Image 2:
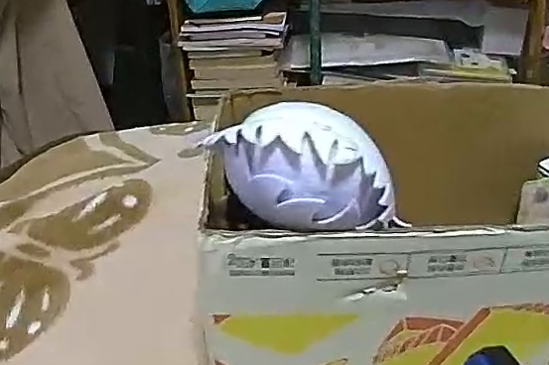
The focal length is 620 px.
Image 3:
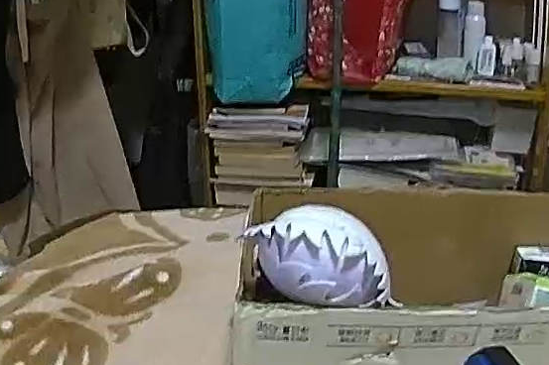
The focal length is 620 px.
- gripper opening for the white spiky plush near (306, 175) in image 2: 6 cm
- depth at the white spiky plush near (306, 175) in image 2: 21 cm
